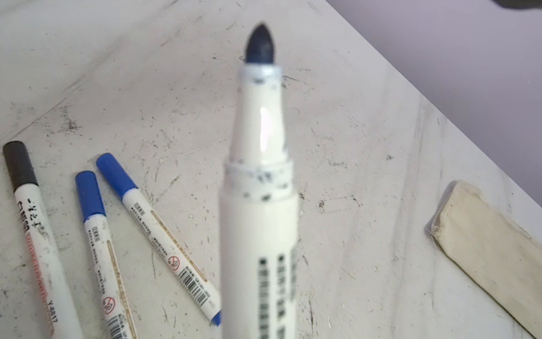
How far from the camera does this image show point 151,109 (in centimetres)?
33.1

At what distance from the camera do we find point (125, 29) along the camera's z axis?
1.248ft

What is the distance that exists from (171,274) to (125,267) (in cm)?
2.9

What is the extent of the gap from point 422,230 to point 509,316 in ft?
0.337

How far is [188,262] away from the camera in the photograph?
0.801ft

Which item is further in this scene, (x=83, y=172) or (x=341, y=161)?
(x=341, y=161)

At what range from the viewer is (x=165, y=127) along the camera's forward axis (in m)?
0.324

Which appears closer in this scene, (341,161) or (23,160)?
(23,160)

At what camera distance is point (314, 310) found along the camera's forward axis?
10.96 inches

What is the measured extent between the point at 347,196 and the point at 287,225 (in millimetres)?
321

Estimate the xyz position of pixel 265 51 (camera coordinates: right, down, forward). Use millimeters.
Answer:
(-1, -16, 53)

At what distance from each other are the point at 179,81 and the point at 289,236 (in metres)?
0.338

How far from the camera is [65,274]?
0.223m

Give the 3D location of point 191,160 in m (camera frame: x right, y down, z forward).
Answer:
(-0.067, -0.008, 0.315)

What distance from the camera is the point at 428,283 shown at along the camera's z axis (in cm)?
34.2

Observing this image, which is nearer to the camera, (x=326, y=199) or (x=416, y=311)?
(x=416, y=311)

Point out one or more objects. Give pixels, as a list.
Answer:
- uncapped pen (259, 238)

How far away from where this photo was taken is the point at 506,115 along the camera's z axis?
0.569 metres
